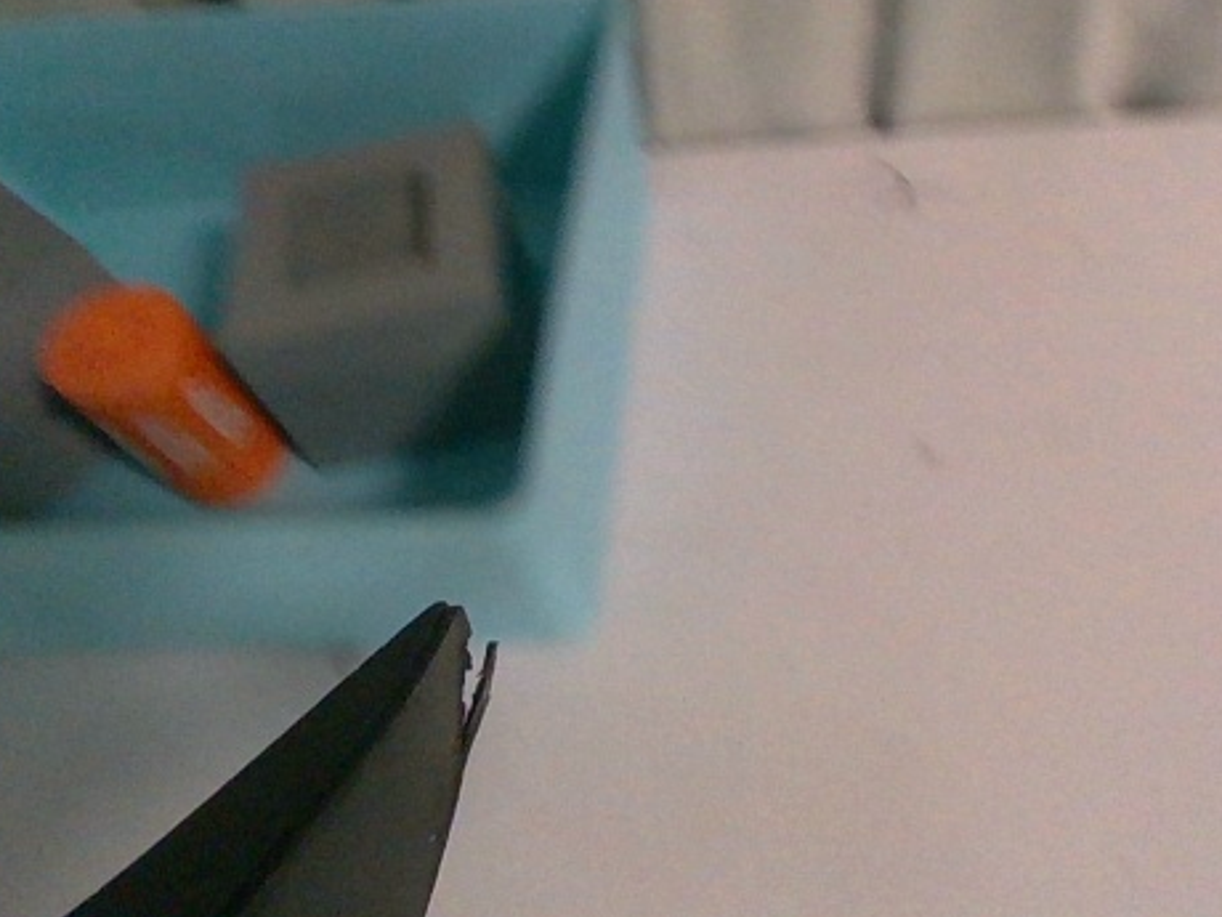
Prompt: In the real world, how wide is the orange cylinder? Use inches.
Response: 1.8 inches

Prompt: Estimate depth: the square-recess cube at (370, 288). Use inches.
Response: 14.4 inches

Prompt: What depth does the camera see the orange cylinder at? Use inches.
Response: 14.0 inches

